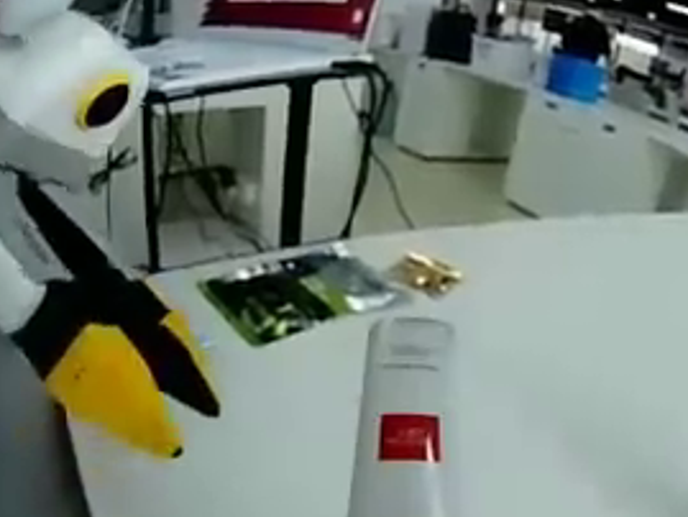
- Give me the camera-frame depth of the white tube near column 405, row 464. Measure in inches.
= 4.5
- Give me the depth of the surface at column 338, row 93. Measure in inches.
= 79.9
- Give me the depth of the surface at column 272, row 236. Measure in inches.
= 81.7
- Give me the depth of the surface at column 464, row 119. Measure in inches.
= 143.8
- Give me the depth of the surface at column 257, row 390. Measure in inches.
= 13.5
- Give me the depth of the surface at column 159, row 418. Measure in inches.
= 6.4
